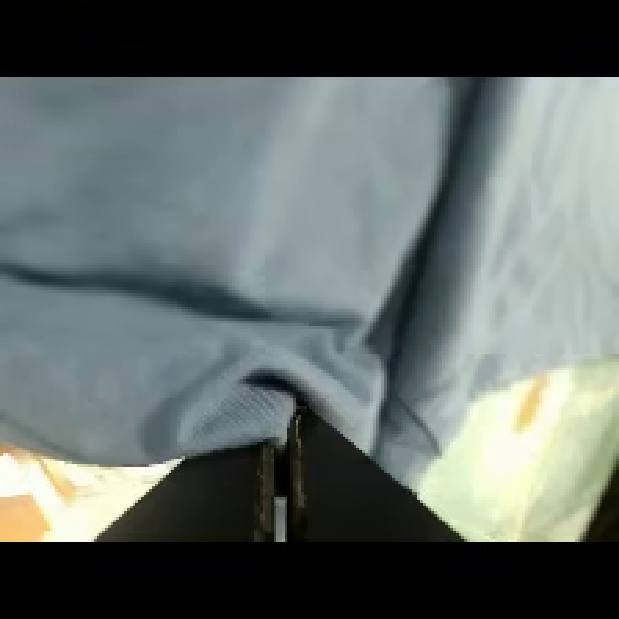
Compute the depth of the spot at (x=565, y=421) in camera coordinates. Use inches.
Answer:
Estimated at 17.4 in.
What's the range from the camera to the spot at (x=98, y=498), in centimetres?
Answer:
Estimated at 16.2 cm.
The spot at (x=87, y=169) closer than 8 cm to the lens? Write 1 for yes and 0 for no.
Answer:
0
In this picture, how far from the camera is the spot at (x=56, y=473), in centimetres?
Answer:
The spot at (x=56, y=473) sits about 15.0 cm away.
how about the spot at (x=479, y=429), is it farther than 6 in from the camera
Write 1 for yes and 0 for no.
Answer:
1
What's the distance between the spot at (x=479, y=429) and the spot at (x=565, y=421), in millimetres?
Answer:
I'd say 140 mm.
